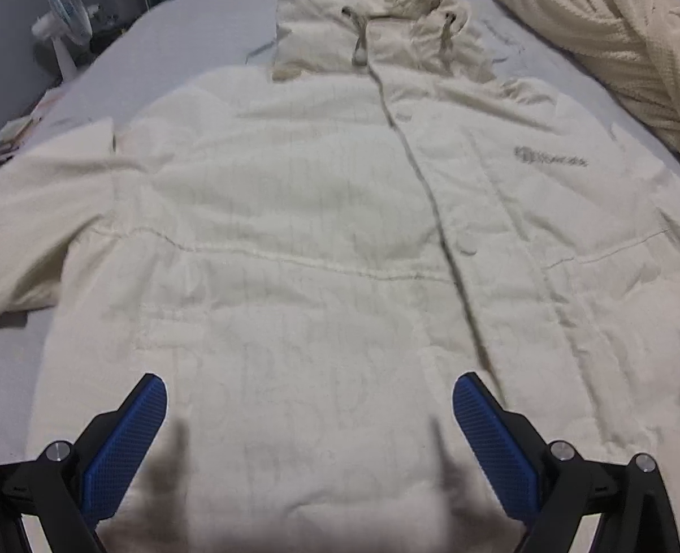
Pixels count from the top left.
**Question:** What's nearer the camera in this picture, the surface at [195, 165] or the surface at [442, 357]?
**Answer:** The surface at [442, 357].

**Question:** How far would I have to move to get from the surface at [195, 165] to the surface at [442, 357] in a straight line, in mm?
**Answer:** 196 mm.

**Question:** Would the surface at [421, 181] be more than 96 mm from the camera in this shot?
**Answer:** Yep.

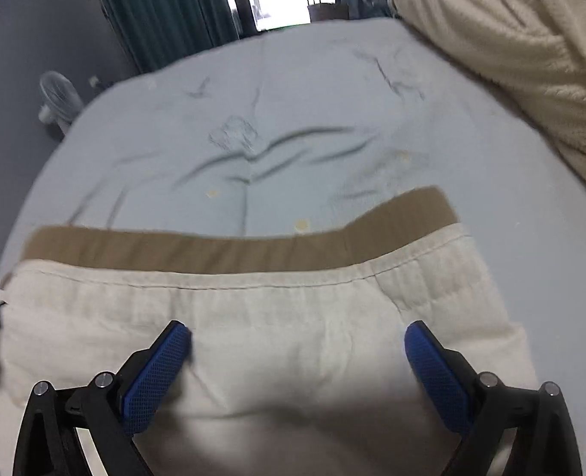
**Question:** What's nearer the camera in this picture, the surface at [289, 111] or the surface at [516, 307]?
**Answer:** The surface at [516, 307].

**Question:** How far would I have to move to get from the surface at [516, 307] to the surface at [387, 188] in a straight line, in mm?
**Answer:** 149 mm.

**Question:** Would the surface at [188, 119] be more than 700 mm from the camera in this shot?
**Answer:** Nope.

